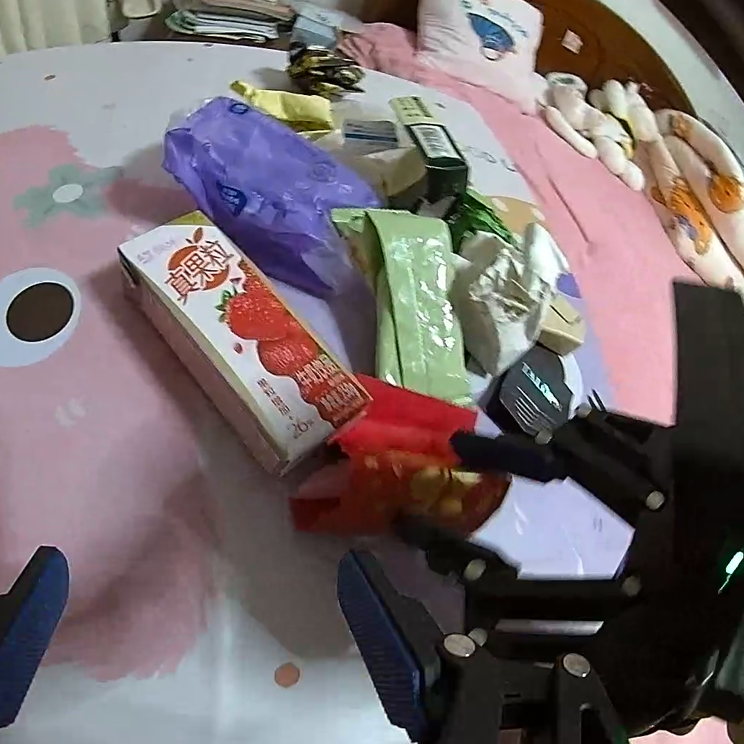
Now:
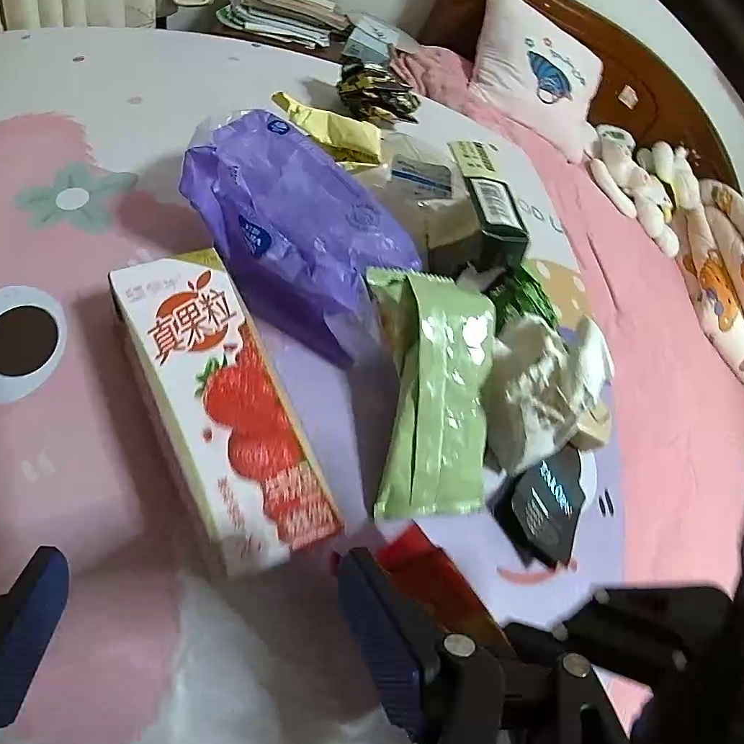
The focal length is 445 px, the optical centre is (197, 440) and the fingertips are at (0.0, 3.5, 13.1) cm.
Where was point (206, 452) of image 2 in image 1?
[240, 361]
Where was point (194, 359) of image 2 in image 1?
[209, 294]
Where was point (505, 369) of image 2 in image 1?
[467, 276]
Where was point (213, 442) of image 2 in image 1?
[244, 352]
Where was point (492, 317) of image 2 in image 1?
[447, 236]
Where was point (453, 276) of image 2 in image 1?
[410, 209]
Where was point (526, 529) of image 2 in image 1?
[519, 421]
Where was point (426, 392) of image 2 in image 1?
[400, 303]
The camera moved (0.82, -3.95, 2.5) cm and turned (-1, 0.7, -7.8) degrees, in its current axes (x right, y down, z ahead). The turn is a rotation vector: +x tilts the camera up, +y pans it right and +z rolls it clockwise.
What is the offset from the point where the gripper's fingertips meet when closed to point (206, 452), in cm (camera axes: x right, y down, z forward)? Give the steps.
Match in image 1: (240, 361)
Lens distortion: small
Corrected for the turn = (240, 361) rotated by (1, -0.7, 7.8) degrees = (246, 359)
Disparity in y = 359 - 452 = -93 px
Pixels from centre = 359 - 440 = -81 px
Depth = (focal length * move down - pixels from centre * move ahead) / disparity = (445 * (-3.95) - (-81) * 2.5) / (-93) = (-1757.75 - (-202.5)) / (-93) = -1555.25 / (-93) = 16.7 cm
Right of the camera = (x - centre x) * depth / focal length = (206 - 197) * 16.7 / 445 = 0.3 cm
Down from the camera = (y - centre y) * depth / focal length = (452 - 440) * 16.7 / 445 = 0.5 cm
Offset = (right, down, depth) - fingertips = (0.3, 0.5, 16.7) - (0.0, 3.5, 13.1) = (0.3, -3.0, 3.6) cm
Between the fingers? no
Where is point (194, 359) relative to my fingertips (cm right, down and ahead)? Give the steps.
Match in image 1: (209, 294)
Lens distortion: too large to triangulate
Depth by eye: about 17.1 cm
Right of the camera = (x - centre x) * depth / focal length = (194 - 197) * 17.1 / 445 = -0.1 cm
Down from the camera = (y - centre y) * depth / focal length = (359 - 440) * 17.1 / 445 = -3.1 cm
Offset = (right, down, depth) - fingertips = (-0.1, -3.1, 17.1) - (0.0, 3.5, 13.1) = (-0.1, -6.6, 4.0) cm
Between the fingers? no
